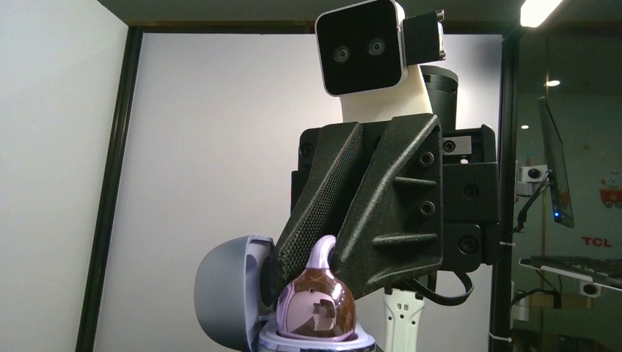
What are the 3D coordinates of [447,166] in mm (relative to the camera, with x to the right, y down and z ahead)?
(59, -5, 140)

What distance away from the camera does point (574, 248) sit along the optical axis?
7.515 ft

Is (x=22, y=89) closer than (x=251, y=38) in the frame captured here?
Yes

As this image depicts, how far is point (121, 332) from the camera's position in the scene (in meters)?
0.864

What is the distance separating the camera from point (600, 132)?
2.351 m

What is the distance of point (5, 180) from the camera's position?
0.645m

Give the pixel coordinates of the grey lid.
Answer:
(223,293)

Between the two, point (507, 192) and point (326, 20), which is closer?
point (326, 20)

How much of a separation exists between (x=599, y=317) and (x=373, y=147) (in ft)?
10.778

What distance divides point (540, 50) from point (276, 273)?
319.9 cm

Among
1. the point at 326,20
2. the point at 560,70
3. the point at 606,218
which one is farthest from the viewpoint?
the point at 560,70

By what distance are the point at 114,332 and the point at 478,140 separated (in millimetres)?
1050

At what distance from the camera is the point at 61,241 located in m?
0.781

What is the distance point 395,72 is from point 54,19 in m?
0.890

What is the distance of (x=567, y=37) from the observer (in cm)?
249.0

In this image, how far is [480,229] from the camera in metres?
0.132

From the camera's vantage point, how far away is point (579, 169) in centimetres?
233.8

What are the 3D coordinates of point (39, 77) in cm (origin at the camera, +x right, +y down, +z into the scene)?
(-60.1, -22.2, 69.3)
